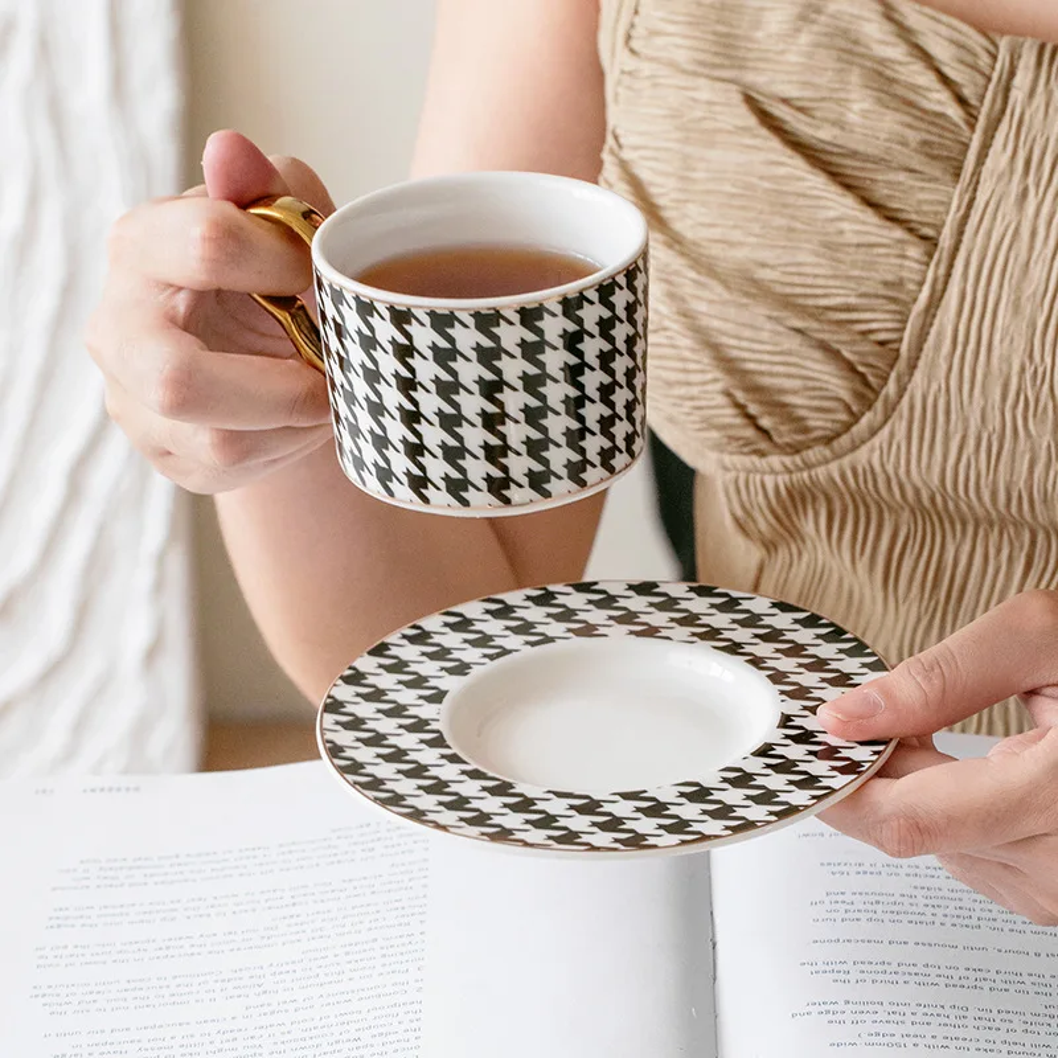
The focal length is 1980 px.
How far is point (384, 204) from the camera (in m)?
0.51
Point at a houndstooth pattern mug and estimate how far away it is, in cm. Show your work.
Pixel: (479, 355)
Endpoints: (249, 208), (642, 418)
Size in the image = sqrt((642 - 249)**2 + (418 - 208)**2) = 446 px
Physical size ~ 11.0 cm
Depth = focal length * physical size / size in the image = 1980 * 11.0 / 446 = 48.8 cm
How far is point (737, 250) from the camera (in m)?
0.67
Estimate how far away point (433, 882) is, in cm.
58.2
